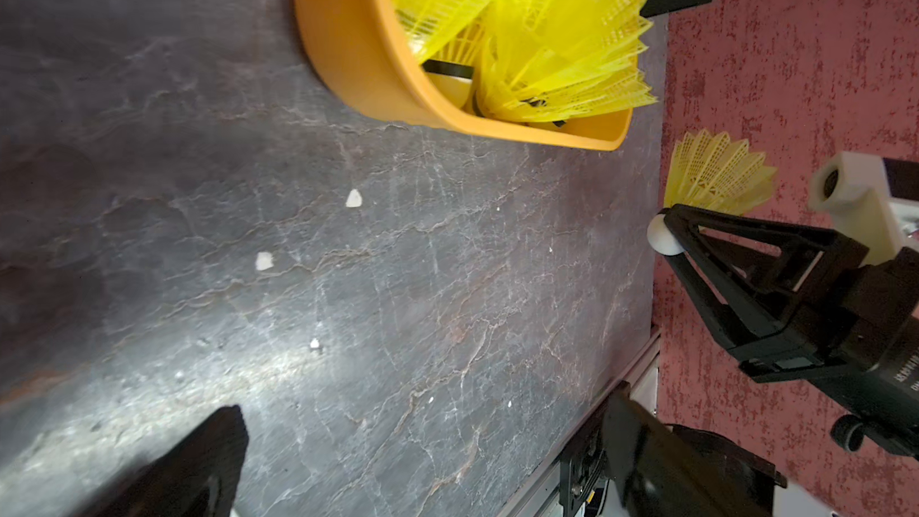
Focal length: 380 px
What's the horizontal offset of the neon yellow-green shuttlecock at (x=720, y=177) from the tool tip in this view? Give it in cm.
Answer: Right 19.3 cm.
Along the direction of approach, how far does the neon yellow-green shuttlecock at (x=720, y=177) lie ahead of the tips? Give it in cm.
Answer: 16.8 cm.
